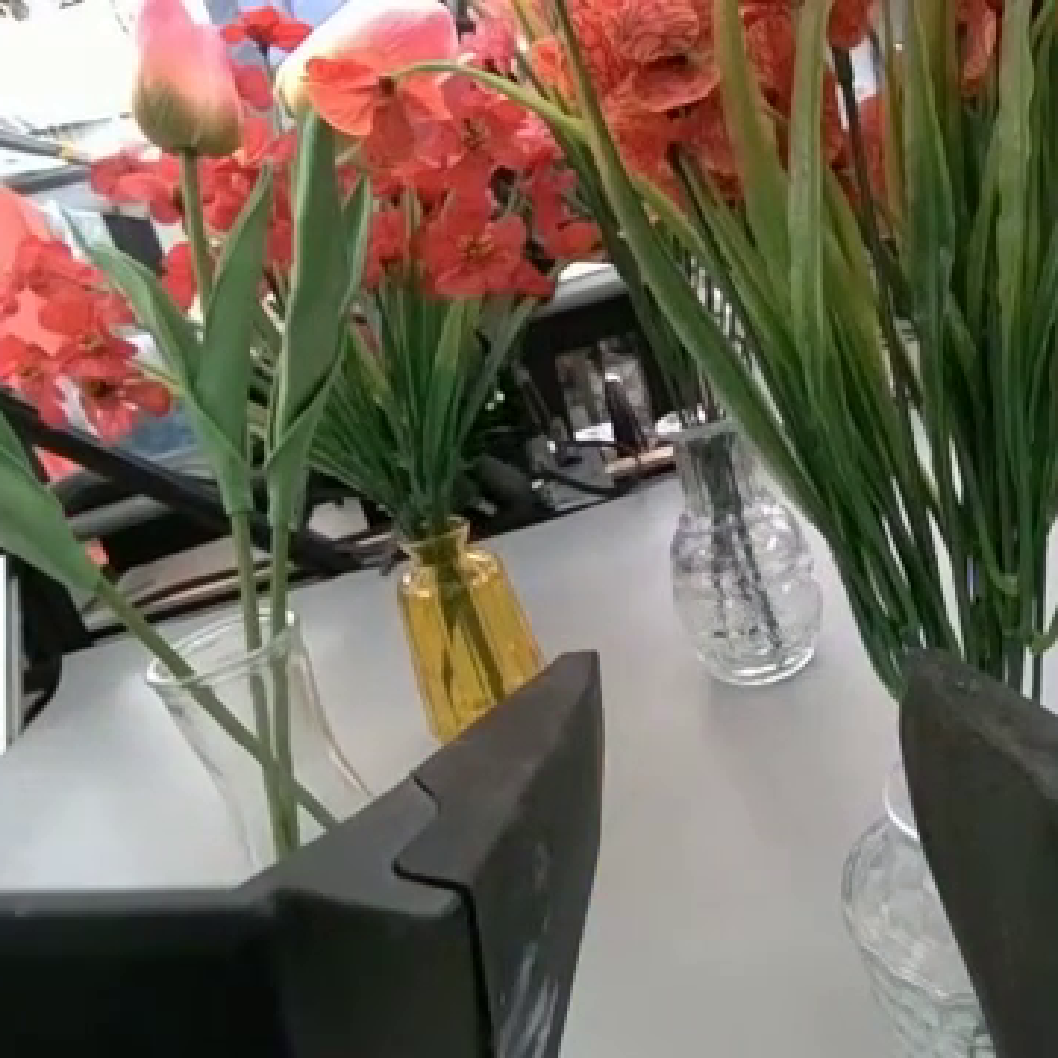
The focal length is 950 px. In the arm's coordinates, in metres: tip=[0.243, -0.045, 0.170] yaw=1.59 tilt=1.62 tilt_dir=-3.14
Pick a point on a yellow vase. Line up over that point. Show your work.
Yellow vase: pixel (477, 659)
Going straight down, the gripper lands: below the image
Error right in the image ≈ -0.135 m
Error up in the image ≈ 0.336 m
Image right, in the arm's axes = (cos(yaw), sin(yaw)) = (cos(1.59), sin(1.59)) = (-0.019, 1.000)
Image up, in the arm's axes = (-sin(yaw), cos(yaw)) = (-1.000, -0.019)
Move = error right · image right + error up · image up = -0.135 · (-0.019, 1.000) + 0.336 · (-1.000, -0.019) = (-0.333, -0.141) m
Target = tip + move = (0.243, -0.045) + (-0.333, -0.141) = (-0.090, -0.186) m
Length of the move = √((-0.333)² + (-0.141)²) = 0.362 m
Lined up already (within 0.02 m)? 0.362 ≥ 0.02, so no
